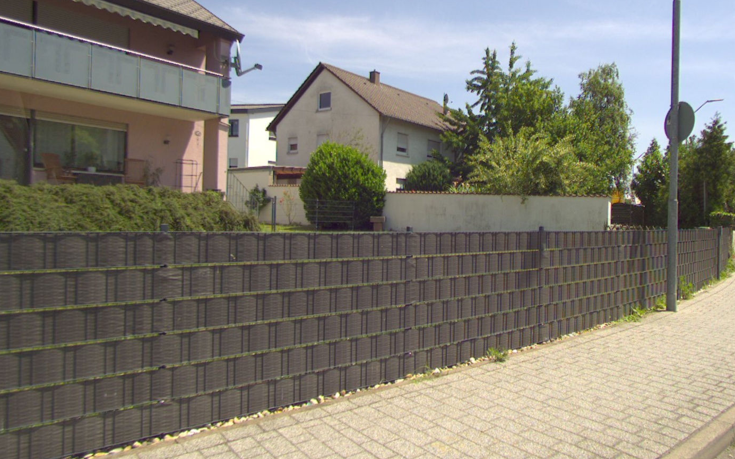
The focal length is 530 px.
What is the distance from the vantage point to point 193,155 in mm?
18208

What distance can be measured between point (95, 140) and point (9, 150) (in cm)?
441

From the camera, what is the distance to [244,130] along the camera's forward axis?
4354 cm

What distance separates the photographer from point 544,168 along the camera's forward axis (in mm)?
18300

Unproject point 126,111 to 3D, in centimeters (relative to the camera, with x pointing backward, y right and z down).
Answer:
(-1651, -731, -349)

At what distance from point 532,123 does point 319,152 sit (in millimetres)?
11667

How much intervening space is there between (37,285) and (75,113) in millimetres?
14496

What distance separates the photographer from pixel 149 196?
13.9 meters

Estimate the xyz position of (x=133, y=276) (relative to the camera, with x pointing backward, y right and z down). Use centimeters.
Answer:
(-322, -137, 27)

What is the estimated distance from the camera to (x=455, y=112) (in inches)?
1309

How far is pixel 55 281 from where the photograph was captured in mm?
2999

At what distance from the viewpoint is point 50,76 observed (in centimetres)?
1318

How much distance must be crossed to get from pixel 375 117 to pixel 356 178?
10.2 meters

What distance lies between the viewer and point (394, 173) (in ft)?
106

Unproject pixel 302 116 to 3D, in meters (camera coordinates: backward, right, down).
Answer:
(-35.62, -4.28, -7.33)

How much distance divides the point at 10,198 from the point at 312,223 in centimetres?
1253

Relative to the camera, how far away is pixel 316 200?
74.8 feet

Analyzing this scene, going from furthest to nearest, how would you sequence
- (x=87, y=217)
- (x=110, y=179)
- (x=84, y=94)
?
(x=110, y=179) > (x=84, y=94) > (x=87, y=217)

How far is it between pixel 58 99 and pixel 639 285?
1526 cm

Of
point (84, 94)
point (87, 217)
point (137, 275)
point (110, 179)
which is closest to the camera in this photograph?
point (137, 275)

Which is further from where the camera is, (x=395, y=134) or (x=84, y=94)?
(x=395, y=134)

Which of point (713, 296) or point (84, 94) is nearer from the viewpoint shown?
point (713, 296)

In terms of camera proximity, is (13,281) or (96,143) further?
(96,143)
